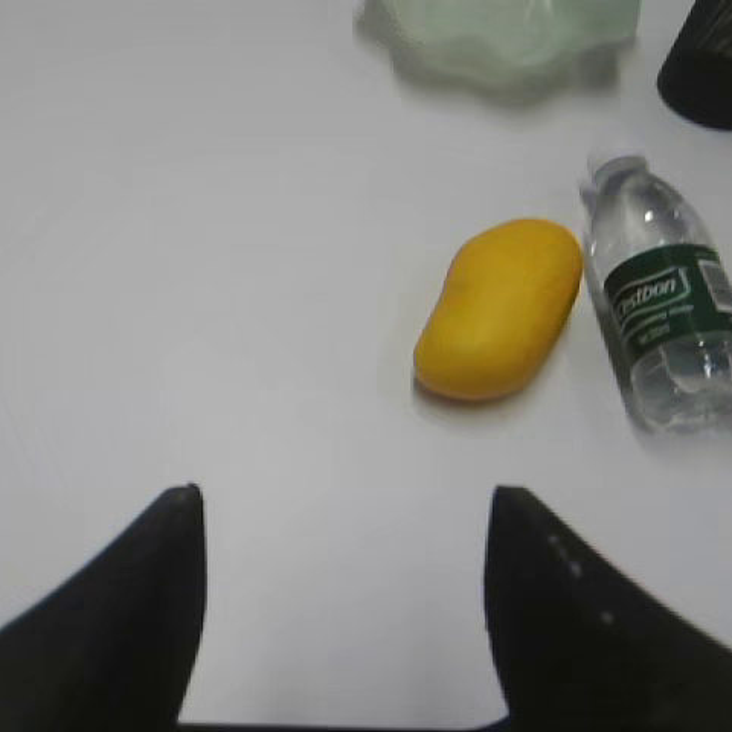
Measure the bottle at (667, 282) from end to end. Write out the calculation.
Physical size ~ 16.0 cm
Edge pixels: (625, 152), (714, 422)
Apparent size = sqrt((714 - 625)**2 + (422 - 152)**2) = 284 px
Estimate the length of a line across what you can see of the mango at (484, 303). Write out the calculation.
Physical size ~ 6.1 cm
Edge pixels: (444, 286), (558, 335)
Apparent size = sqrt((558 - 444)**2 + (335 - 286)**2) = 124 px
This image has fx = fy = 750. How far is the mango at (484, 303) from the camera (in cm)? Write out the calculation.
Distance = focal length * physical size / apparent size = 750 * 6.1 / 124 = 36.9 cm
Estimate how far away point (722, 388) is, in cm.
34.5
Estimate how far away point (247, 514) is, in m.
0.345
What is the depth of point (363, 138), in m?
0.487
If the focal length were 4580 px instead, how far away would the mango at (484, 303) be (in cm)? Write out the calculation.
Distance = focal length * physical size / apparent size = 4580 * 6.1 / 124 = 225.3 cm
